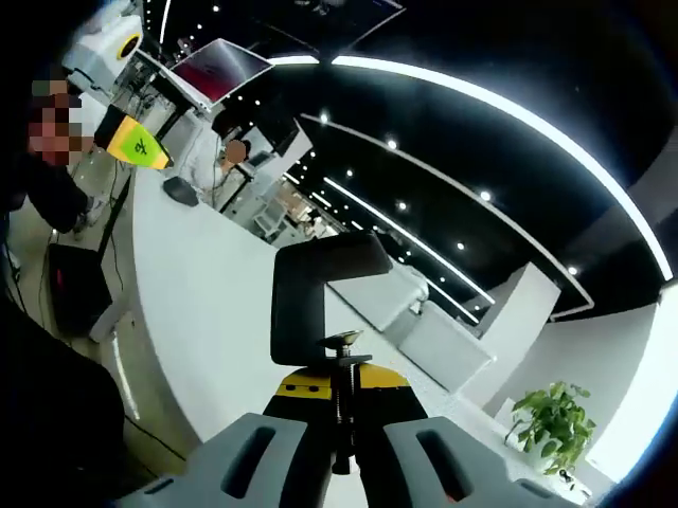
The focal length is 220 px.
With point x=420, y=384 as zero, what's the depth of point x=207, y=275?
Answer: -12.3 in.
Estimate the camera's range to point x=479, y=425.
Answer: 18.9 in.
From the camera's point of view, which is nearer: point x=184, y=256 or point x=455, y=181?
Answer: Point x=184, y=256.
